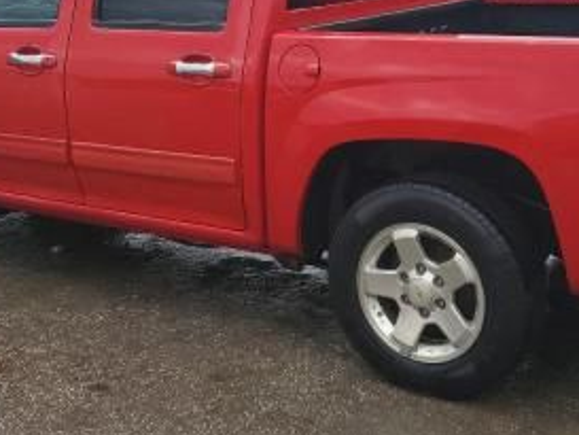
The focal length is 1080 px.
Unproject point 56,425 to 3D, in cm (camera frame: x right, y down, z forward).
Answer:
(-77, 68, 368)

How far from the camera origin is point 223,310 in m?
4.69

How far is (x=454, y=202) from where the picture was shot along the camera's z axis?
11.4ft

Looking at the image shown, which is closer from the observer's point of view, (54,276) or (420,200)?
(420,200)

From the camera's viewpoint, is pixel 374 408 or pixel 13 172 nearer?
pixel 374 408

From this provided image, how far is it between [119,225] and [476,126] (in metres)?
1.78

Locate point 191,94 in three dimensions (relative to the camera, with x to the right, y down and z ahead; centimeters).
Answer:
(-36, -46, 401)

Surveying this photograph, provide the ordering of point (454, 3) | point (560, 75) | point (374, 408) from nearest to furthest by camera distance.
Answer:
1. point (560, 75)
2. point (374, 408)
3. point (454, 3)

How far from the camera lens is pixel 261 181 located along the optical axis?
3935 mm

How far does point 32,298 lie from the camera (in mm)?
4907

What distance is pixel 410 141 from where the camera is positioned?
359cm

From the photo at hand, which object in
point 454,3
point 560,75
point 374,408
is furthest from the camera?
point 454,3

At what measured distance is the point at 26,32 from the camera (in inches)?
179

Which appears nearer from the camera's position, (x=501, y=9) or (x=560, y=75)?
(x=560, y=75)

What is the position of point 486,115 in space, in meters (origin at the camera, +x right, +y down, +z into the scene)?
(0.61, -0.31, 3.30)

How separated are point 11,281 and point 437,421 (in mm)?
2401

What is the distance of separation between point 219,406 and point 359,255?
70 cm

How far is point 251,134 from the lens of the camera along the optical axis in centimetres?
389

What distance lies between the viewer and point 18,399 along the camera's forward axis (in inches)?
153

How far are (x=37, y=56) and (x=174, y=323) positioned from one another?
1.24 m

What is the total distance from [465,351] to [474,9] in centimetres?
197

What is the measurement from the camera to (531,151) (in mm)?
3253

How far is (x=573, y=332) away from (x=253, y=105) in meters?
1.60
